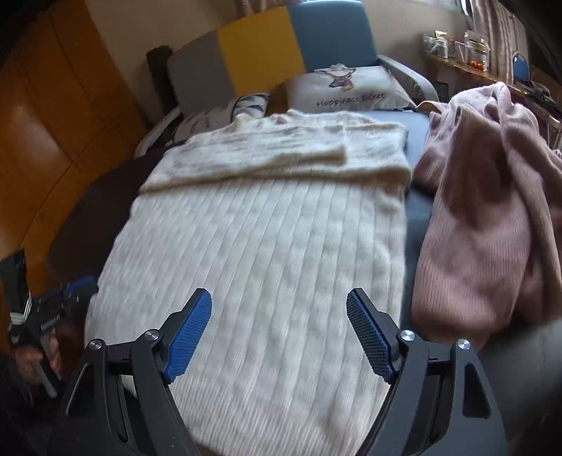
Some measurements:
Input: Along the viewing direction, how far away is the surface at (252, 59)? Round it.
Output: 0.79 metres.
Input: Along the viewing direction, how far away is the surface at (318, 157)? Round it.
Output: 0.26 metres.
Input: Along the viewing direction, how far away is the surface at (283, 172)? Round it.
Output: 0.27 metres.
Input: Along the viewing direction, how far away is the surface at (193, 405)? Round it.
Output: 0.14 metres.
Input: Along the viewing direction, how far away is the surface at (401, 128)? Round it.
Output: 0.26 metres.
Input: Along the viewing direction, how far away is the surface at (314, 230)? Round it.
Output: 0.21 metres.
